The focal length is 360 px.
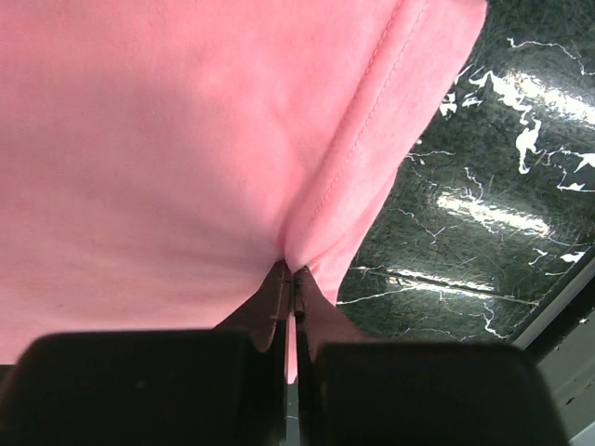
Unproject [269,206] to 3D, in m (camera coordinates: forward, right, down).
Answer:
(0.132, -0.011, -0.007)

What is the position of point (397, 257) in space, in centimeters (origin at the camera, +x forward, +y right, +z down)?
(16.4, 4.5, 1.4)

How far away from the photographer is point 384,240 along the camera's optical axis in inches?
6.15

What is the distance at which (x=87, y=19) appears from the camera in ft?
0.311

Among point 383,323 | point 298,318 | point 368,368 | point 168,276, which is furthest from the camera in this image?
point 383,323

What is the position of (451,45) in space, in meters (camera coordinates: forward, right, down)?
(0.114, 0.048, -0.058)

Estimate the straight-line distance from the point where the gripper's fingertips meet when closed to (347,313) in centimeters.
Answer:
4.5

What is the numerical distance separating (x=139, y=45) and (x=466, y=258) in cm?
15.8

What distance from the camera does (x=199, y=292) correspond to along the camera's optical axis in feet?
0.490

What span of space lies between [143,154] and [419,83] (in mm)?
93

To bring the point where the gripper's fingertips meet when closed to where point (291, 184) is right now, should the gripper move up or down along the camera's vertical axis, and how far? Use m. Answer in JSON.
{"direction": "up", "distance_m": 0.034}

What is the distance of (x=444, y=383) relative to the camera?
31 mm

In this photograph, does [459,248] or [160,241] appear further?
[459,248]

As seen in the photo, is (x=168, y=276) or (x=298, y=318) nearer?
(x=298, y=318)

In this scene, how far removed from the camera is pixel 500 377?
0.031 metres

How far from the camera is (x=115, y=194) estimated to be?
0.122m

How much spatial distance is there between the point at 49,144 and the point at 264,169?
2.62 inches

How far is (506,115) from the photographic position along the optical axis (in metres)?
0.134

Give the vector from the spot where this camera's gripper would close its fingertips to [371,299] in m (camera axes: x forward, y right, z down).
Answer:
(0.027, 0.037, 0.016)

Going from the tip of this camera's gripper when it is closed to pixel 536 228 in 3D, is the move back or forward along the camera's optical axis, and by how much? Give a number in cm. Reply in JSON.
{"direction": "forward", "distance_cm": 2.0}

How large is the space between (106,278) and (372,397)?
0.135m

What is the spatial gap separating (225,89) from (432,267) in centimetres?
12.2

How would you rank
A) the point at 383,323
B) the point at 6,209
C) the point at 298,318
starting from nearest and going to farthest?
the point at 298,318 → the point at 6,209 → the point at 383,323

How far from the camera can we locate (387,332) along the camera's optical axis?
0.633ft

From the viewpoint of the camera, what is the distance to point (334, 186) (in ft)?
0.421

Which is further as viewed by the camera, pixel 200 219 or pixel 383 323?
pixel 383 323

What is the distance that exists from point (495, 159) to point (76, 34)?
14.8cm
